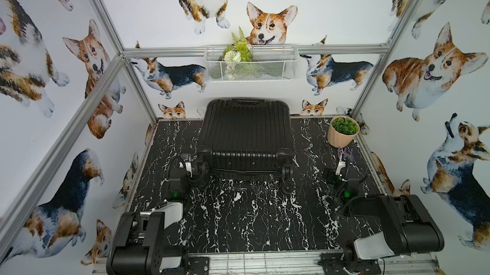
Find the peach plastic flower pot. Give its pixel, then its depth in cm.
(337, 140), 103.9 cm
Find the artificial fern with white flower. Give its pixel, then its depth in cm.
(233, 57), 84.4 cm
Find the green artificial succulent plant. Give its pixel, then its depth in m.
(345, 125), 1.047 m
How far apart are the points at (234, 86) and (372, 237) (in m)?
0.879
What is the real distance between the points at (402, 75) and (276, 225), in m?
0.838
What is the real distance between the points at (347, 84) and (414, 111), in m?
0.354
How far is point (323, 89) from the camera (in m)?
1.149
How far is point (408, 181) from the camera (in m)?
0.890
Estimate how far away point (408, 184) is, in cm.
88.7
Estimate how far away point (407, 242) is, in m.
0.444
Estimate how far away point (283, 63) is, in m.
0.867
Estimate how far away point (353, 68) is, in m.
1.049
